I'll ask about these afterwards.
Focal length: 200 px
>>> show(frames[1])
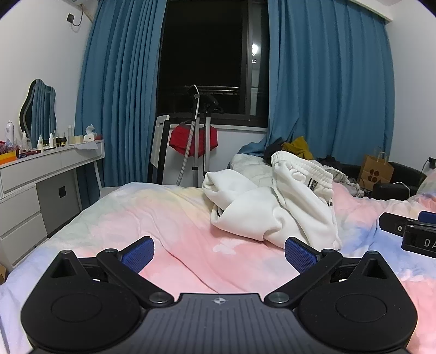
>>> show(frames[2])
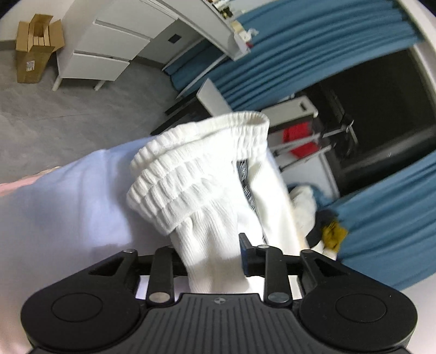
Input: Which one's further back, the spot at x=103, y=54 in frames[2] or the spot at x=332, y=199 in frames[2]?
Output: spot at x=332, y=199 in frames[2]
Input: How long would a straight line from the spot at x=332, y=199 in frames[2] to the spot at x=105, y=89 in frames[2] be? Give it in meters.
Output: 1.963
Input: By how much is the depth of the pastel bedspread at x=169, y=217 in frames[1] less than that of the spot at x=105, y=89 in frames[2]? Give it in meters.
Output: 0.553
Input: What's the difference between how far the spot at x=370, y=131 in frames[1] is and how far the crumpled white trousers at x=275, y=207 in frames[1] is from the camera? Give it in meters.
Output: 1.147
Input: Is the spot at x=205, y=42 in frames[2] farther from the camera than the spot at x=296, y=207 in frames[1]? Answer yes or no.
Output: Yes.
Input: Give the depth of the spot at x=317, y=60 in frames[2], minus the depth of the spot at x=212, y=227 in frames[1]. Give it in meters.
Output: 0.831
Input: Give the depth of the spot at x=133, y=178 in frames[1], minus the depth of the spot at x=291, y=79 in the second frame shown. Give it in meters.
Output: 0.351
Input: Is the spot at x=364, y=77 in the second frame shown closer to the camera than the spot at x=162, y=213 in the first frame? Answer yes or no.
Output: No.
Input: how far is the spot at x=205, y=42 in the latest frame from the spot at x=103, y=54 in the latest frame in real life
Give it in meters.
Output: 1.176
